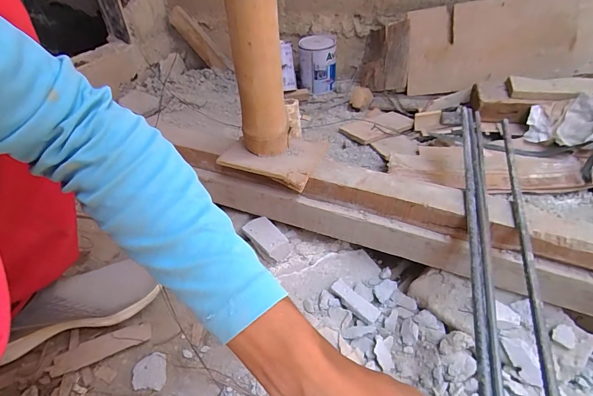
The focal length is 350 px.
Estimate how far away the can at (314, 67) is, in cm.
97.7
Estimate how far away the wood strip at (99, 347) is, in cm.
51.8
